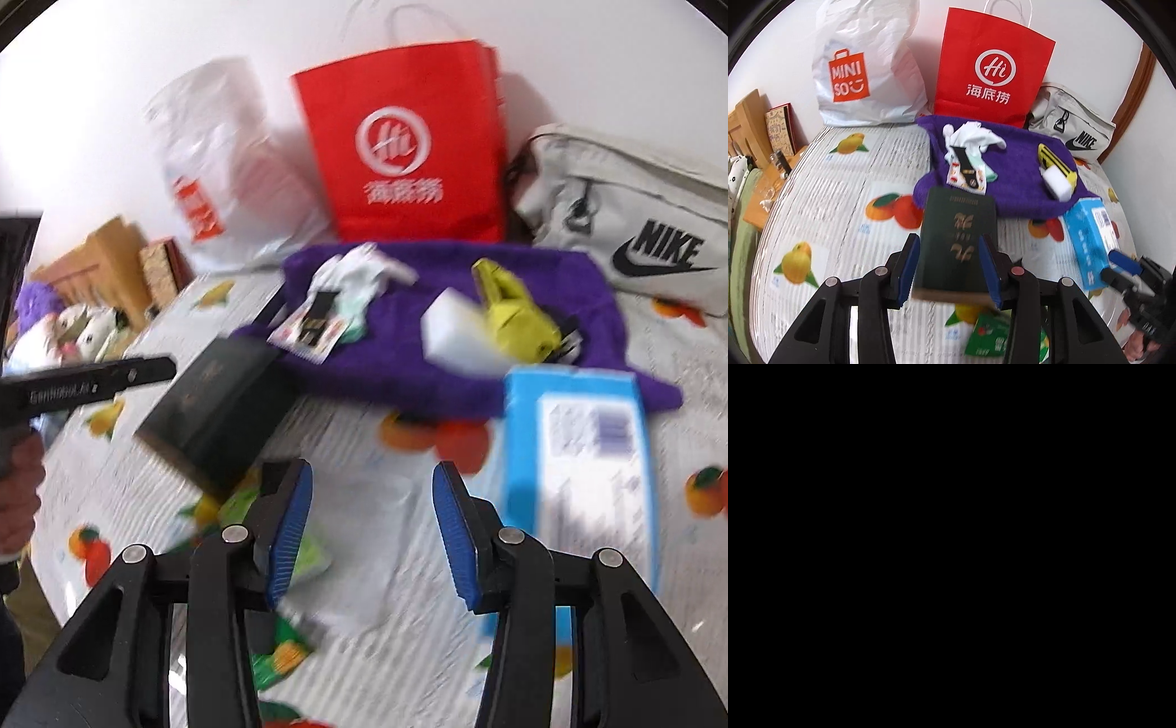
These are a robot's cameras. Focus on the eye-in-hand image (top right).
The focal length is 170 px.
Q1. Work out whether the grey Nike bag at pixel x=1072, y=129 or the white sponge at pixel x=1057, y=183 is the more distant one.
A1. The grey Nike bag

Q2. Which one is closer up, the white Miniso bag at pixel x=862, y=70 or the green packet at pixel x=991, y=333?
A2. The green packet

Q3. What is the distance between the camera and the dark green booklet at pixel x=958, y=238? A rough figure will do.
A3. 6 inches

